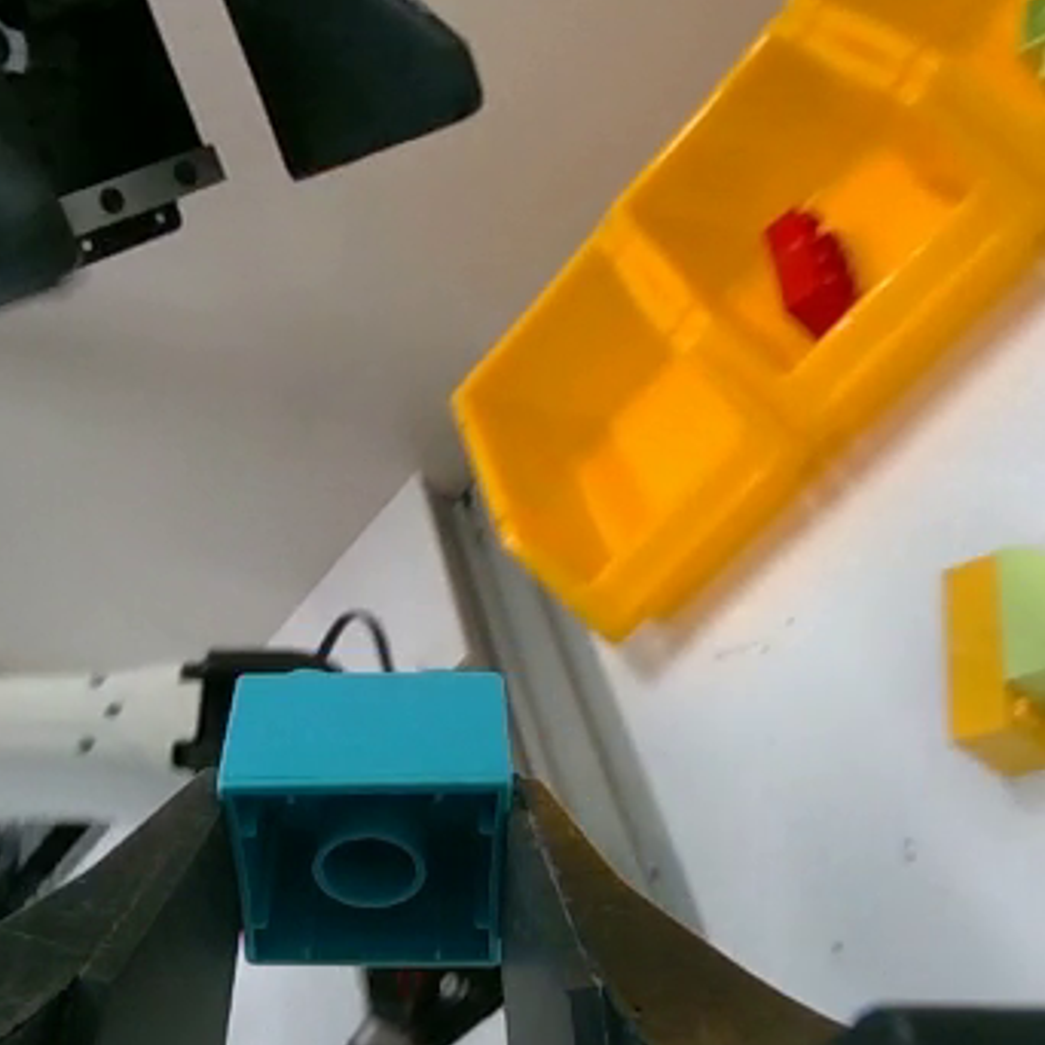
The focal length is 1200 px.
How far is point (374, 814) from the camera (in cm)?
13.5
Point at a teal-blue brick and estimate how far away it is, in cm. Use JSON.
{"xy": [368, 783], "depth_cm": 12.8}
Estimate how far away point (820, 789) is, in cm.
44.0
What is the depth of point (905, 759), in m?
0.416
